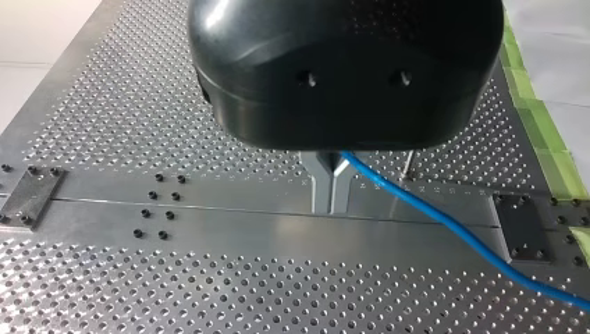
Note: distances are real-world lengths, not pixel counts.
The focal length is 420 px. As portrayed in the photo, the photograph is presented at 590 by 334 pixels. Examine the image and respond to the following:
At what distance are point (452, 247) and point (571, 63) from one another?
1.702ft

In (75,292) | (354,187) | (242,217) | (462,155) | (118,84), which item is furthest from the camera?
(118,84)

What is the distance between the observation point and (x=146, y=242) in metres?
0.510

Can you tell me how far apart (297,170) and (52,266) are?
1.050ft

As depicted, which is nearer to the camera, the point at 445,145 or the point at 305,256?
the point at 305,256

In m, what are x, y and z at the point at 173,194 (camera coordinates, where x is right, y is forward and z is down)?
(-0.166, 0.556, 0.018)

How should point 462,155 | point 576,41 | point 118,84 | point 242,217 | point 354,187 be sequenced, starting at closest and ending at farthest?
1. point 242,217
2. point 354,187
3. point 462,155
4. point 118,84
5. point 576,41

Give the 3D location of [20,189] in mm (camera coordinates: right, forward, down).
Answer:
(-364, 552, 13)

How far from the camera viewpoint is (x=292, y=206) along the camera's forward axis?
0.550 meters

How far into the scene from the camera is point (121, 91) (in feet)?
2.290

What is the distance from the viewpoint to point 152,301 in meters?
0.461

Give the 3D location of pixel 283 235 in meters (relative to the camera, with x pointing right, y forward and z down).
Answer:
(-0.021, 0.520, 0.069)

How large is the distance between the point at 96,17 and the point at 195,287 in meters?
0.645

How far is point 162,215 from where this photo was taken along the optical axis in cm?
53.7

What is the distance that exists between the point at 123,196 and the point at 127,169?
5.0 cm

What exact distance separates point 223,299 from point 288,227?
0.118 meters

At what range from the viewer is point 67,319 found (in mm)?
447

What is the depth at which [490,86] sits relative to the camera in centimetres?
72.3

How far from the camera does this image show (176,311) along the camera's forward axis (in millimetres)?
455

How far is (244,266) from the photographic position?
492mm

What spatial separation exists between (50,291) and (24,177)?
18.7cm

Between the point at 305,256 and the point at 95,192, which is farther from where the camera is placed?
the point at 95,192

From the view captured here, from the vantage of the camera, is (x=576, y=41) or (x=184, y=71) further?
(x=576, y=41)
